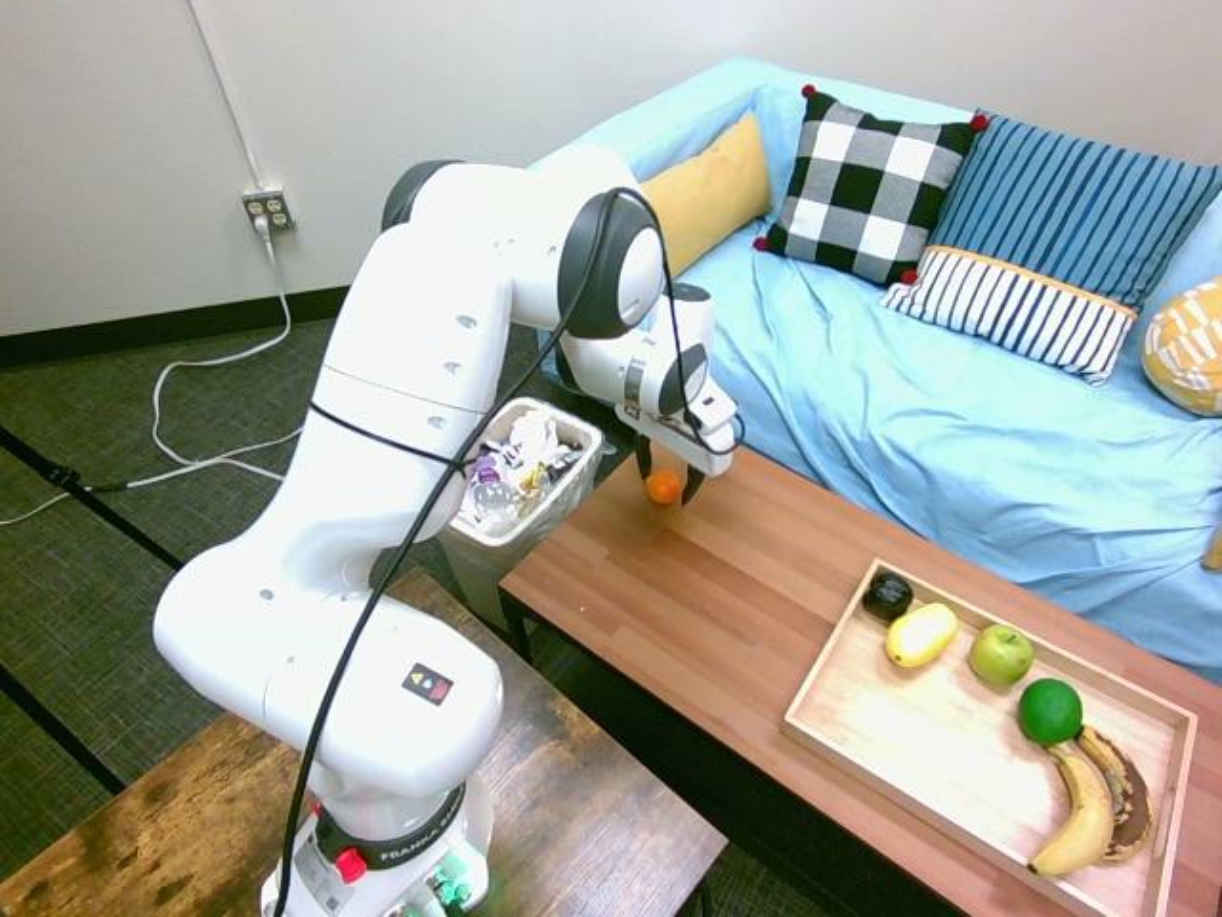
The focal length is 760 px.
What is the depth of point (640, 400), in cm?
92.9
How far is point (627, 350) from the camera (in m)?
0.923
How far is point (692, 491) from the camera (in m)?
1.141
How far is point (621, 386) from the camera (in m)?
0.928
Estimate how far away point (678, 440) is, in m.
1.087
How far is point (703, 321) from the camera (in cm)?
95.7
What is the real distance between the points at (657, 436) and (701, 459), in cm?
8.4
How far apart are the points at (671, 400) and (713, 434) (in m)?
0.138
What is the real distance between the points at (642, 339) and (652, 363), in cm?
4.2
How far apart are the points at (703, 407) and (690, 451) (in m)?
0.082
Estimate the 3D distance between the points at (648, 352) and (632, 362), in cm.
2.2
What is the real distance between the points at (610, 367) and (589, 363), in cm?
2.7
